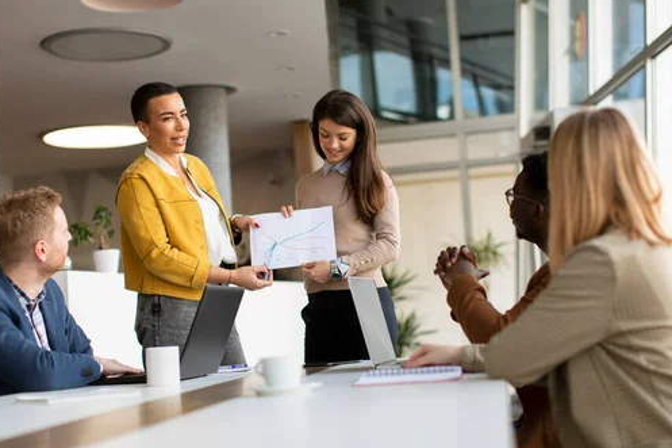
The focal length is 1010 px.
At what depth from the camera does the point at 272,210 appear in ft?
47.0

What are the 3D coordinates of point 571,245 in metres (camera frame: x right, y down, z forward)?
(0.43, 0.04, 1.83)

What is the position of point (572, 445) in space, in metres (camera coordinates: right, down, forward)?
(0.41, 0.39, 1.76)

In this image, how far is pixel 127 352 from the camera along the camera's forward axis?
6059mm

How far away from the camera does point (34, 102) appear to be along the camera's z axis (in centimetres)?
1078

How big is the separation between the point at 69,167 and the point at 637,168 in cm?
1392

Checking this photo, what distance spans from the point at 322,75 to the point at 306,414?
29.9 ft

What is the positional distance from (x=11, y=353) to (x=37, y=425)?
0.70 meters

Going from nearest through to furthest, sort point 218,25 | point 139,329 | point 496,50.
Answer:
1. point 139,329
2. point 218,25
3. point 496,50

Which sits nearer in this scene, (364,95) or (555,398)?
(555,398)

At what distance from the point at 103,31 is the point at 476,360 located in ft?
22.3

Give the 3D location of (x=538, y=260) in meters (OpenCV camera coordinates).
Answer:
(2.25, 0.40, 11.20)

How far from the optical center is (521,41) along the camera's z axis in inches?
450

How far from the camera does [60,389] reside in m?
2.42

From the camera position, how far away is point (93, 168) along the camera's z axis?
15167mm

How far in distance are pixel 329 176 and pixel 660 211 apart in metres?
1.79

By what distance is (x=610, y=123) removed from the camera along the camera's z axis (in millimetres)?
1812

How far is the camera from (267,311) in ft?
28.1

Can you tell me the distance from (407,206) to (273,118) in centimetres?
202

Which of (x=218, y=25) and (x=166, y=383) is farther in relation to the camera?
(x=218, y=25)

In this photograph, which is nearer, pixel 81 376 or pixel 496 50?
pixel 81 376

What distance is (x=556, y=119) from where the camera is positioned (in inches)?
369

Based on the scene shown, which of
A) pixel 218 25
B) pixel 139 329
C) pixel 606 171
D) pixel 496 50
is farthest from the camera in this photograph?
pixel 496 50
